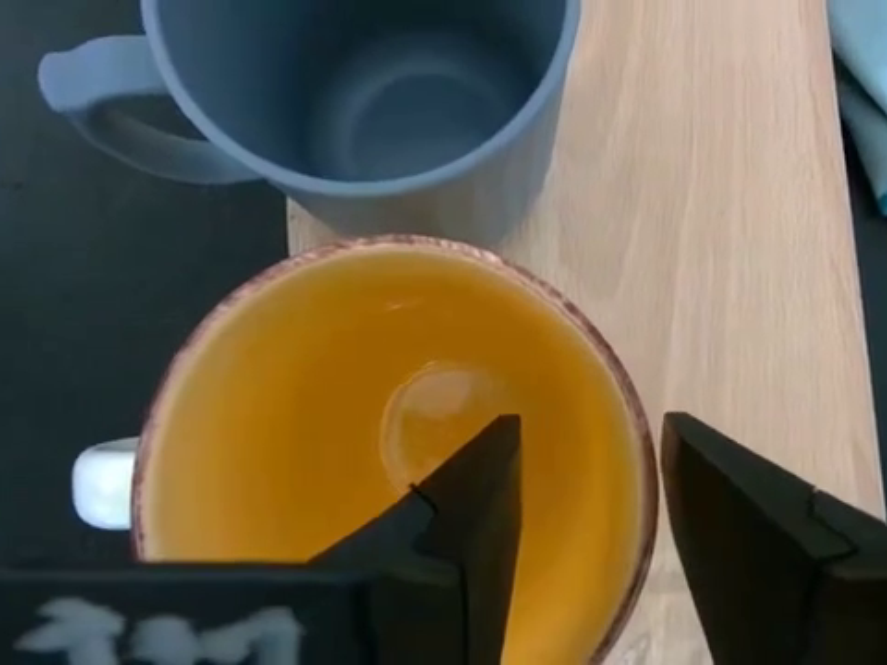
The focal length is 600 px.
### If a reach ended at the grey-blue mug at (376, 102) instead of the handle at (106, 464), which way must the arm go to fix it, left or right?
Left

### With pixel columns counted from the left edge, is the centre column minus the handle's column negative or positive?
Positive

